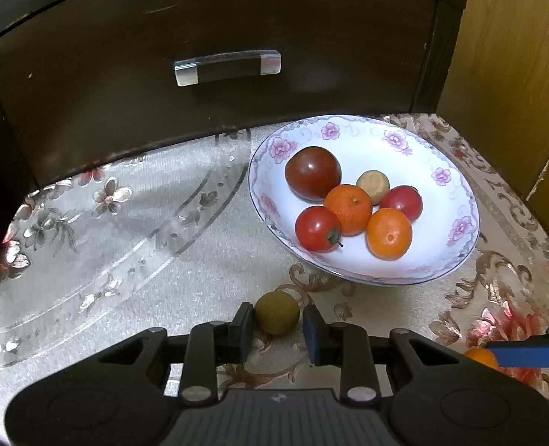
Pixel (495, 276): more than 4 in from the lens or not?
yes
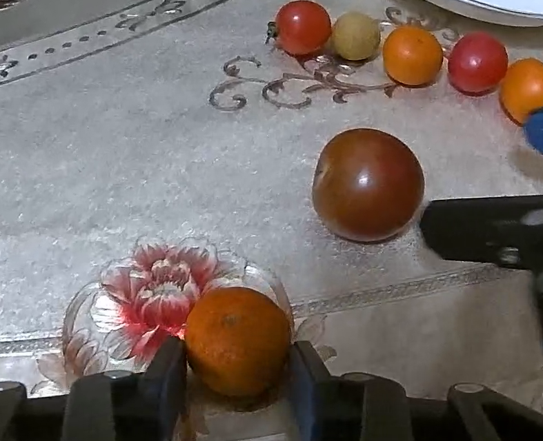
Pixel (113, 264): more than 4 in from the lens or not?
yes
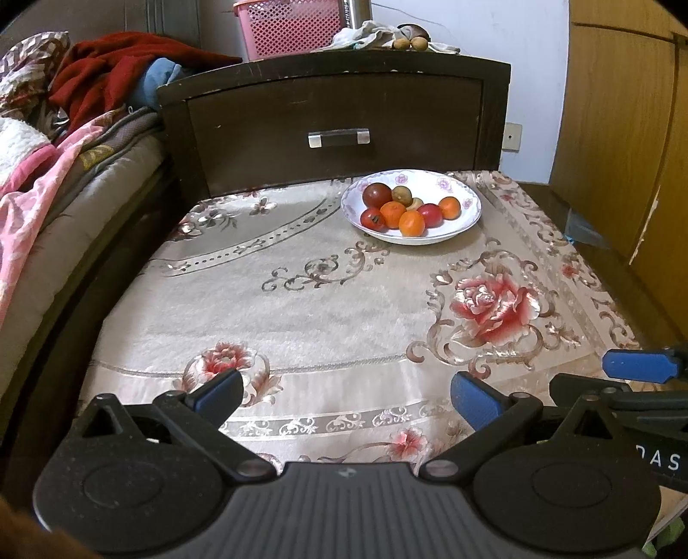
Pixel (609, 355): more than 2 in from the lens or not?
yes
